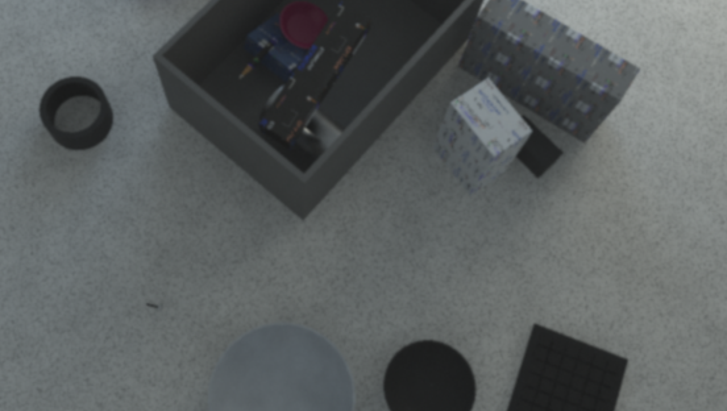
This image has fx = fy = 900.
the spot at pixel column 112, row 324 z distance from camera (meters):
1.20
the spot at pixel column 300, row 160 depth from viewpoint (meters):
1.29
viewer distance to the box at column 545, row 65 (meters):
1.21
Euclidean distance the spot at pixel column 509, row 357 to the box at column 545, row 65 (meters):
0.39
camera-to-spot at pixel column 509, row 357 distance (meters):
1.23
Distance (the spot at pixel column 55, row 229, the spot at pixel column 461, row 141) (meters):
0.57
